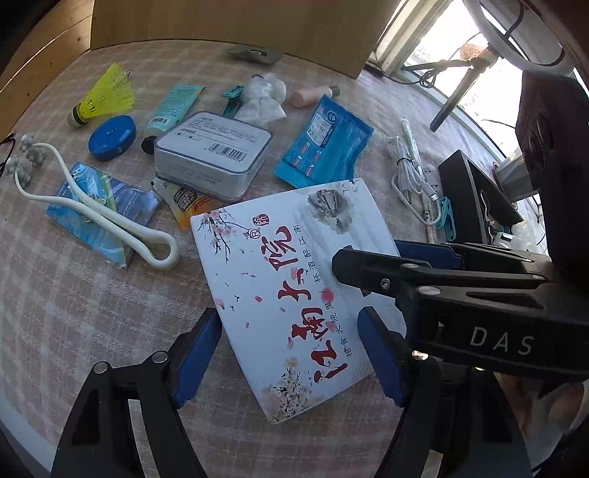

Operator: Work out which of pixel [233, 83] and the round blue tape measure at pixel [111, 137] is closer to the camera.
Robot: The round blue tape measure at pixel [111, 137]
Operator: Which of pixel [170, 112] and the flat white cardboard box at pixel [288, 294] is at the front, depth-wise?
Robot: The flat white cardboard box at pixel [288, 294]
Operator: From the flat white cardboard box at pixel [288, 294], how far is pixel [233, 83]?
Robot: 228 mm
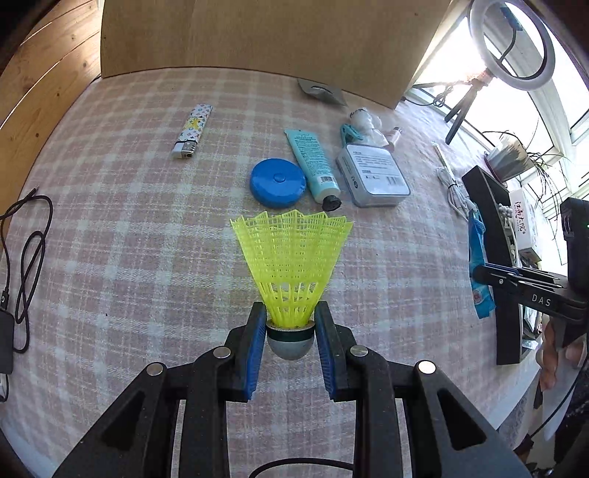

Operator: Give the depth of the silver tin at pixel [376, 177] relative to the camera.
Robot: 194 mm
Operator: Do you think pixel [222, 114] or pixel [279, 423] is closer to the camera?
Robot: Pixel [279, 423]
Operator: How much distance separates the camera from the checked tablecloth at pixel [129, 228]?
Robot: 137 mm
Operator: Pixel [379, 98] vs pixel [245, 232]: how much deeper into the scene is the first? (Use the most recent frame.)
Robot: 186 mm
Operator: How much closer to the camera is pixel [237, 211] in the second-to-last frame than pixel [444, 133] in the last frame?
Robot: 252 mm
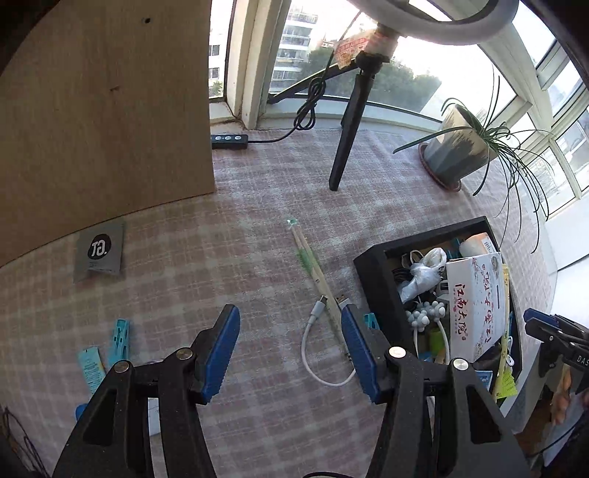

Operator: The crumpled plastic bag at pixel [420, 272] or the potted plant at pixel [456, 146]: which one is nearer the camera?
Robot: The crumpled plastic bag
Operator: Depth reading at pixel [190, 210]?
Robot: 216 mm
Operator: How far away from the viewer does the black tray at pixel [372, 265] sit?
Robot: 225 mm
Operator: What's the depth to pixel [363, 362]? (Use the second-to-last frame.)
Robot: 69 mm
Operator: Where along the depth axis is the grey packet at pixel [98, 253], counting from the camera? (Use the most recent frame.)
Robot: 171 mm
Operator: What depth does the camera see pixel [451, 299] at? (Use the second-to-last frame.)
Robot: 205 mm
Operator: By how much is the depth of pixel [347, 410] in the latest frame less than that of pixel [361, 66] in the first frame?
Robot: 58 mm
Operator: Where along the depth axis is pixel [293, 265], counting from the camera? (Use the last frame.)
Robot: 225 mm
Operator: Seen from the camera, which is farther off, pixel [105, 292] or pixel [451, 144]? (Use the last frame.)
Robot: Pixel [451, 144]
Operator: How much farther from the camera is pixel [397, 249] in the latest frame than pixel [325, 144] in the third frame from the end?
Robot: 49 mm
